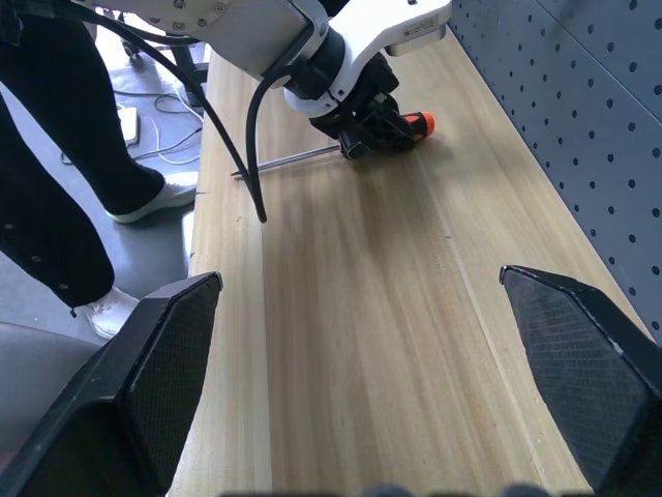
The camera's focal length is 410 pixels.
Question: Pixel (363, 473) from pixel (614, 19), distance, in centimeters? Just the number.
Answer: 30.7

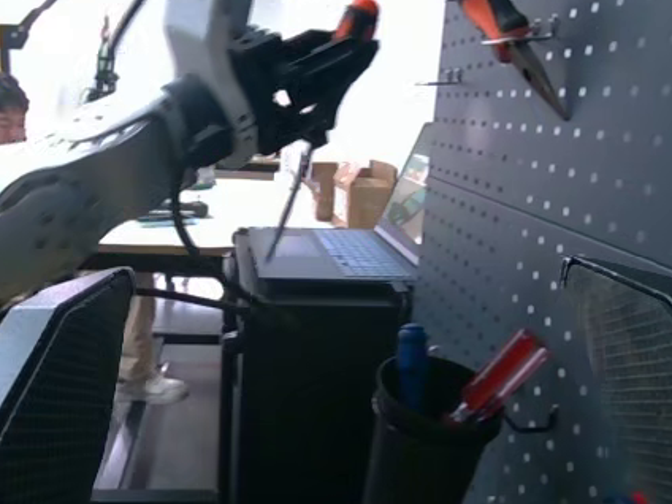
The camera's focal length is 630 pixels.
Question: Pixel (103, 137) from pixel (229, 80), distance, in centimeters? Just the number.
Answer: 6.5

